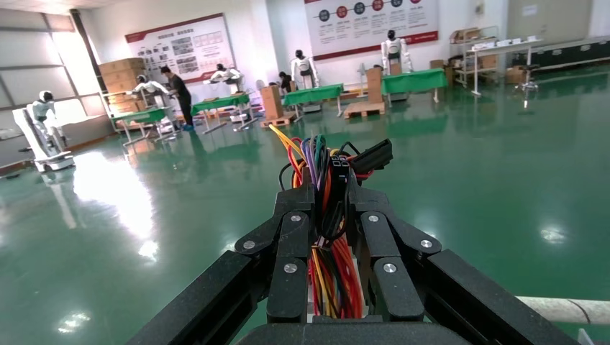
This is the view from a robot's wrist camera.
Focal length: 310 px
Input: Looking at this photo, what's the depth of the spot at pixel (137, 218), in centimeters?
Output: Looks like 344.3 cm.
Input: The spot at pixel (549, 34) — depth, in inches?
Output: Close to 322.7 in.
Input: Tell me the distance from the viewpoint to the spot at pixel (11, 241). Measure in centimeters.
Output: I'd estimate 334.2 cm.
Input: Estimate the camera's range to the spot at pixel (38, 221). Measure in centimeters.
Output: It's about 378.4 cm away.
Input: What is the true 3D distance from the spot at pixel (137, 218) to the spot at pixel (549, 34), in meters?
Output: Around 10.409 m.
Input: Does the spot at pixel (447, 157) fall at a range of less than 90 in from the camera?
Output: No.
